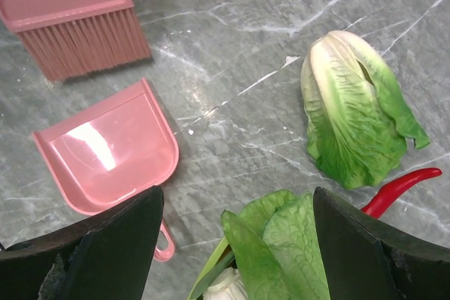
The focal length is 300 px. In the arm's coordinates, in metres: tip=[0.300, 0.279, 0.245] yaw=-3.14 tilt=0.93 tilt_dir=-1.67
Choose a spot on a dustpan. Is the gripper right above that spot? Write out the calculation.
Dustpan: pixel (113, 151)
Spot straight below the gripper: (220, 180)
Error right in the image ≈ -0.130 m
Error up in the image ≈ 0.036 m
Image right, in the arm's axes = (cos(yaw), sin(yaw)) = (cos(-3.14), sin(-3.14)) = (-1.000, -0.002)
Image up, in the arm's axes = (-sin(yaw), cos(yaw)) = (0.002, -1.000)
Move = error right × image right + error up × image up = -0.130 × (-1.000, -0.002) + 0.036 × (0.002, -1.000) = (0.130, -0.036) m
Target = tip + move = (0.300, 0.279) + (0.130, -0.036) = (0.430, 0.243) m
Distance to move = √(0.130² + (-0.036)²) = 0.135 m
Lined up (within 0.02 m)? 0.135 ≥ 0.02, so no
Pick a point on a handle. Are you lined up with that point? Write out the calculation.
Handle: pixel (162, 255)
Spot straight below the gripper: (220, 180)
Error right in the image ≈ -0.066 m
Error up in the image ≈ -0.082 m
Image right, in the arm's axes = (cos(yaw), sin(yaw)) = (cos(-3.14), sin(-3.14)) = (-1.000, -0.002)
Image up, in the arm's axes = (-sin(yaw), cos(yaw)) = (0.002, -1.000)
Move = error right × image right + error up × image up = -0.066 × (-1.000, -0.002) + (-0.082) × (0.002, -1.000) = (0.066, 0.082) m
Target = tip + move = (0.300, 0.279) + (0.066, 0.082) = (0.366, 0.361) m
Distance to move = √(0.066² + 0.082²) = 0.105 m
Lined up (within 0.02 m)? 0.105 ≥ 0.02, so no
